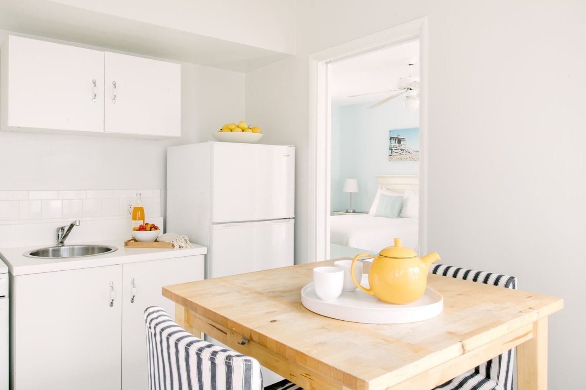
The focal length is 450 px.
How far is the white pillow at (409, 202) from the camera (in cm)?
596.9
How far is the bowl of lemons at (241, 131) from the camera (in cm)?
299.0
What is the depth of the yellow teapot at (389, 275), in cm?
121.6
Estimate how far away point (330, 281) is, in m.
1.251
